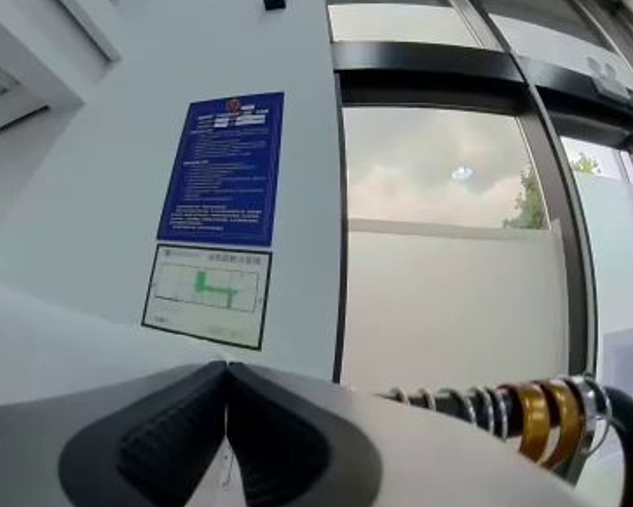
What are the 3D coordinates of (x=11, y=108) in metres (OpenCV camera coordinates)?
(-1.648, -0.832, 0.706)

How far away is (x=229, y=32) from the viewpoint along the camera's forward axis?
29.97 inches

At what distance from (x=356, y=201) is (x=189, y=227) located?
24.15 inches

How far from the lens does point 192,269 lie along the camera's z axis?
1.821 ft

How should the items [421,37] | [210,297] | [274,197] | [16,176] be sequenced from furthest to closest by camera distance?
[421,37] > [16,176] > [274,197] > [210,297]

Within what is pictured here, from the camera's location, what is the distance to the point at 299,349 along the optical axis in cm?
52.1

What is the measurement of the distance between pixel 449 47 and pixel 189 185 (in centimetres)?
130.9

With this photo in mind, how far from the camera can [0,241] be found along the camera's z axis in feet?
1.944

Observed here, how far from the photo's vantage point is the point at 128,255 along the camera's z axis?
0.566 meters

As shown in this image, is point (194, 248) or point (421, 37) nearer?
point (194, 248)

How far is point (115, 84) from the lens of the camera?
29.46 inches

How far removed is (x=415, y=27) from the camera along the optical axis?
4.145 ft

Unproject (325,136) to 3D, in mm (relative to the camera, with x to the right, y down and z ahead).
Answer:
(31, -288, 633)

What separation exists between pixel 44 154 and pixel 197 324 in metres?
1.062

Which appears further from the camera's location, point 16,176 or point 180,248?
point 16,176

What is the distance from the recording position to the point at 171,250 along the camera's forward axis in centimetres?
56.6

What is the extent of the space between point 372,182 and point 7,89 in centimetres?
211.0

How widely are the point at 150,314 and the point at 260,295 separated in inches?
10.70

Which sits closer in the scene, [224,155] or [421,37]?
[224,155]

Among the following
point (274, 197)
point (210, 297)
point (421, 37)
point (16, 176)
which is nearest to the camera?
point (210, 297)

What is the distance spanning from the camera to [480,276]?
902 mm

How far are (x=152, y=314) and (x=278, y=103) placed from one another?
2.112 feet

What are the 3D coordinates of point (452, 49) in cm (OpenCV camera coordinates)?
(68.7, -90.2, 103.0)
